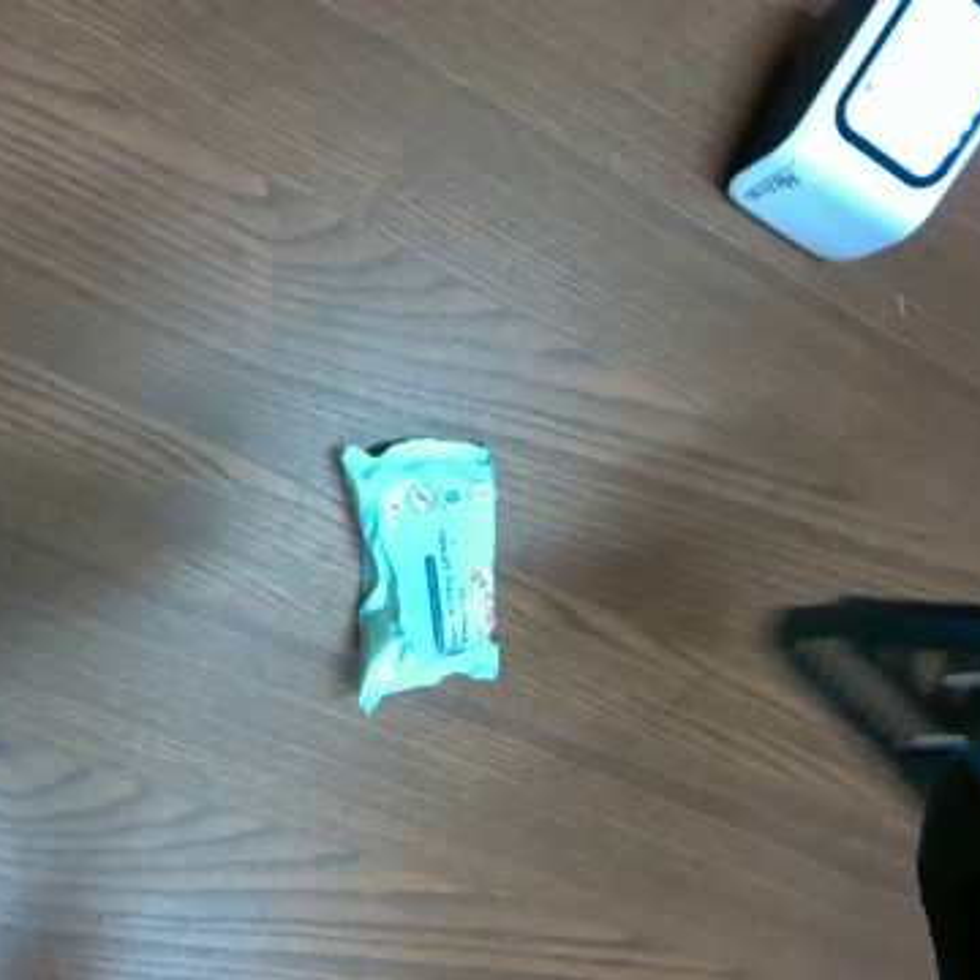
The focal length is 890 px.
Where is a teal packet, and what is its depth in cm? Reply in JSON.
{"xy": [423, 488], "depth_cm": 42.2}
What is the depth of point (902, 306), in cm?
51.9
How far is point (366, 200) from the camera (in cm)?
42.8
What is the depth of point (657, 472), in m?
0.480
